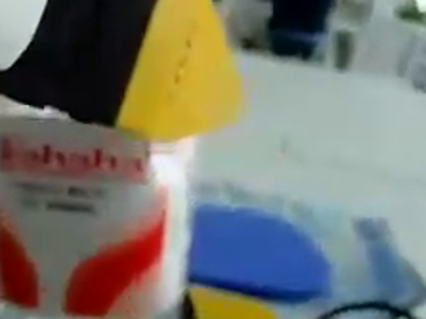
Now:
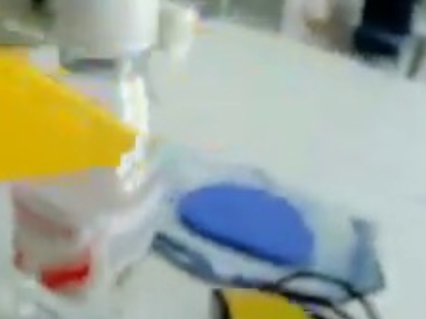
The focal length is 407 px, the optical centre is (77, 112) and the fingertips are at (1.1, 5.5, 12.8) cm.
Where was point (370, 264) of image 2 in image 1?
[402, 274]
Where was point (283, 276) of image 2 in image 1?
[317, 316]
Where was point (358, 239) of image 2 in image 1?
[373, 246]
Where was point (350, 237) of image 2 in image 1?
[363, 245]
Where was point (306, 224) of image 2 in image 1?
[312, 241]
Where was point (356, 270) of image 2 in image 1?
[388, 284]
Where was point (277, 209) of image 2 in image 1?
[273, 231]
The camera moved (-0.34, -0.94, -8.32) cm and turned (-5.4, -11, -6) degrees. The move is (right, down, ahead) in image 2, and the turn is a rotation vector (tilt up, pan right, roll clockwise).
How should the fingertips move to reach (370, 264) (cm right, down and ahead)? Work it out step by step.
In image 1: (402, 274)
Lens distortion: too large to triangulate
Depth by eye ≈ 21.3 cm
Right of the camera ≈ 20.2 cm
Down from the camera ≈ 10.6 cm
From the fingertips = (right, down, depth) - fingertips = (20.2, 10.6, 21.3) - (1.1, 5.5, 12.8) = (19.1, 5.1, 8.5) cm
Between the fingers? no
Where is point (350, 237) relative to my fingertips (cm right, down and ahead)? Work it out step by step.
In image 1: (363, 245)
Lens distortion: large, but it has little effect on this depth
Without the rotation = (363, 245) rotated by (5.4, 11, 6) degrees = (470, 260)
Parallax in x = 470 - 350 = 120 px
Pixels from centre = 470 - 77 = 393 px
Depth = (focal length · move right - pixels from centre · move ahead) / parallax = (407 · (-0.34) - 393 · (-8.32)) / 120 = (-138.38 - (-3269.76)) / 120 = 3131.38 / 120 = 26.1 cm
Right of the camera ≈ 21.8 cm
Down from the camera ≈ 10.1 cm
From the fingertips = (right, down, depth) - fingertips = (21.8, 10.1, 26.1) - (1.1, 5.5, 12.8) = (20.7, 4.6, 13.3) cm
Between the fingers? no
